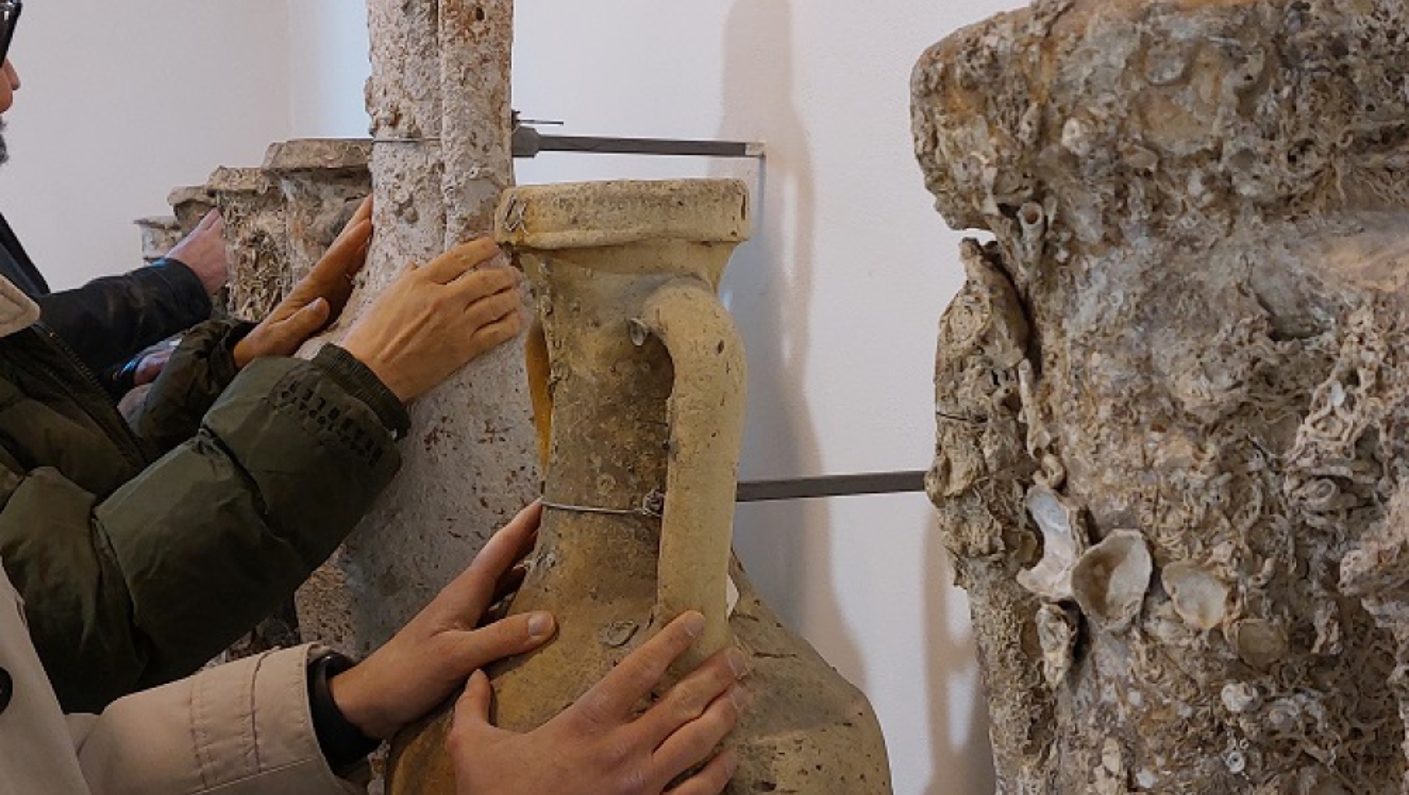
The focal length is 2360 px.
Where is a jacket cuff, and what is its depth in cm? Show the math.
Position in the image: (365, 388)
Edge pixels: (323, 348), (409, 429)
Span in the image = sqrt((409 - 323)^2 + (429 - 348)^2) = 118 px
Real span: about 10.2 cm
Distance from the camera = focal length * real span / span in the image = 2360 * 10.2 / 118 = 204.0 cm
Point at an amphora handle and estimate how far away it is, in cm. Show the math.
Position in the image: (699, 453)
Edge pixels: (691, 278), (702, 661)
Span in the image = sqrt((702 - 691)^2 + (661 - 278)^2) = 383 px
Real span: about 27.3 cm
Distance from the camera = focal length * real span / span in the image = 2360 * 27.3 / 383 = 168.2 cm
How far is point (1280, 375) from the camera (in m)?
1.381
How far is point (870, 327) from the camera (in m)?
2.126
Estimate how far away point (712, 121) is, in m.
2.452
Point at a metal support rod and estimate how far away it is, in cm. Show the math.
Position in the image: (629, 145)
Edge pixels: (513, 143), (761, 151)
Span in the image = sqrt((761 - 513)^2 + (151 - 143)^2) = 248 px
Real span: about 24.5 cm
Distance from the camera = focal length * real span / span in the image = 2360 * 24.5 / 248 = 233.1 cm
